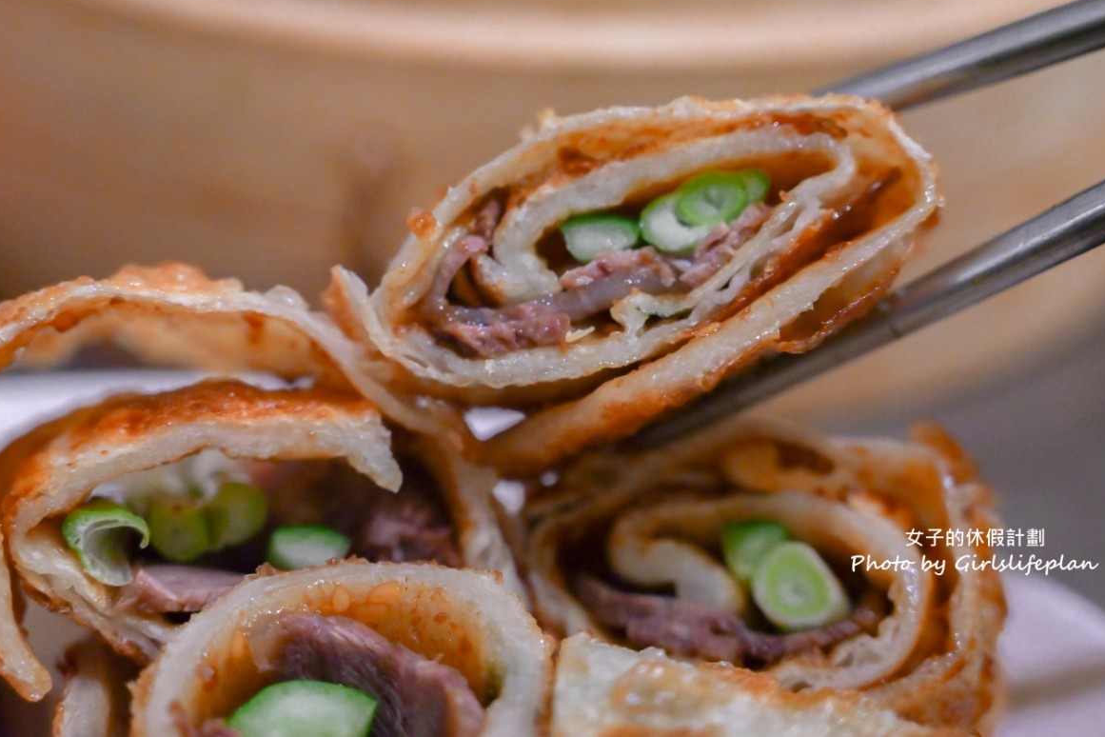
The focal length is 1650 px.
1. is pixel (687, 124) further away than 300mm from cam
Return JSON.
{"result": false}
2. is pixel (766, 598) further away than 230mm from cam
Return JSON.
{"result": false}
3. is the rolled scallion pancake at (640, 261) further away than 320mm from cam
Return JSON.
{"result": false}
